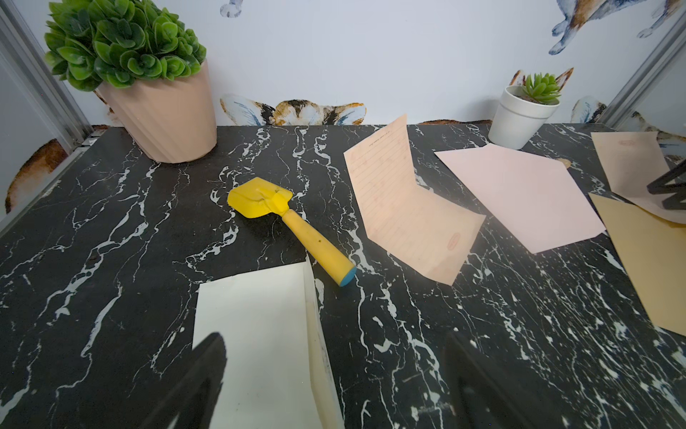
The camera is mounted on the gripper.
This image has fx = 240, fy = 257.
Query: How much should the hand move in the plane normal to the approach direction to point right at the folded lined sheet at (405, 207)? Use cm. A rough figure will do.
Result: Right 10 cm; down 6 cm.
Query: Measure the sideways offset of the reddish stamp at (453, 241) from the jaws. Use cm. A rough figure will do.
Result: Right 15 cm.
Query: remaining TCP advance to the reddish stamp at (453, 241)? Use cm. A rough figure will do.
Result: 19 cm.
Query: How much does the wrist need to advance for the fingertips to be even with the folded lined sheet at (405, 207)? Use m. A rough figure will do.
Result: 0.24 m.
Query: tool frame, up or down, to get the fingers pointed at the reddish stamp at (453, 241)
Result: Down.
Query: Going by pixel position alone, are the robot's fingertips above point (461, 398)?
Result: Yes.
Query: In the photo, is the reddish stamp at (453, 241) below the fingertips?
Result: No.
